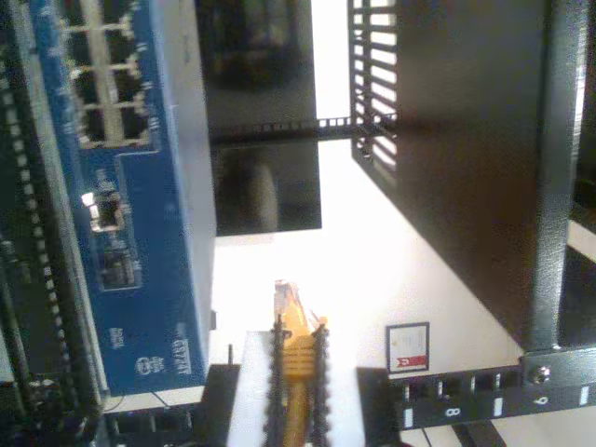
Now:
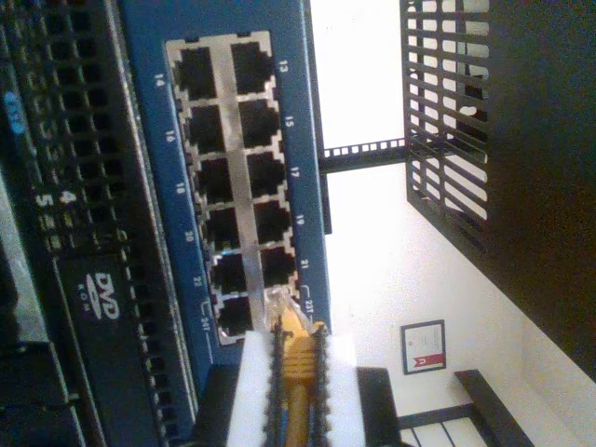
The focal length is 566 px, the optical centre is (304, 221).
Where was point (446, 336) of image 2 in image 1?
[430, 338]
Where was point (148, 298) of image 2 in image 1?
[19, 88]
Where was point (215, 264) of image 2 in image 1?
[79, 76]
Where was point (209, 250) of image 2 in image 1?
[74, 63]
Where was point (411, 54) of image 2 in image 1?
[356, 16]
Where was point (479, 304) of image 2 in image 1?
[464, 307]
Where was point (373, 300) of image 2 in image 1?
[360, 299]
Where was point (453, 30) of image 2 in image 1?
out of view
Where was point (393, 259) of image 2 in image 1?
[381, 259]
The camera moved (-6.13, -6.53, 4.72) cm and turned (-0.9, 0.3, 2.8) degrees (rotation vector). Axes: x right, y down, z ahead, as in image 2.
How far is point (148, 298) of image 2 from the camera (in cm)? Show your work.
In image 1: (19, 88)
Lens distortion: small
Without the rotation = (19, 88) rotated by (0.9, -0.3, -2.8) degrees = (8, 92)
Shift in y = 92 − 298 = -206 px
Pixels from centre = 92 − 221 = -129 px
Depth = (focal length × move down − pixels from centre × move ahead) ÷ shift = (566 × (-6.53) − (-129) × 4.72) ÷ (-206) = (-3695.98 − (-608.88)) ÷ (-206) = -3087.1 ÷ (-206) = 15.0 cm
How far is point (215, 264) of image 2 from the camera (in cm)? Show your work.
In image 1: (79, 76)
Lens distortion: small
Without the rotation = (79, 76) rotated by (0.9, -0.3, -2.8) degrees = (68, 77)
Shift in y = 77 − 264 = -187 px
Pixels from centre = 77 − 221 = -144 px
Depth = (focal length × move down − pixels from centre × move ahead) ÷ shift = (566 × (-6.53) − (-144) × 4.72) ÷ (-187) = (-3695.98 − (-679.68)) ÷ (-187) = -3016.3 ÷ (-187) = 16.1 cm
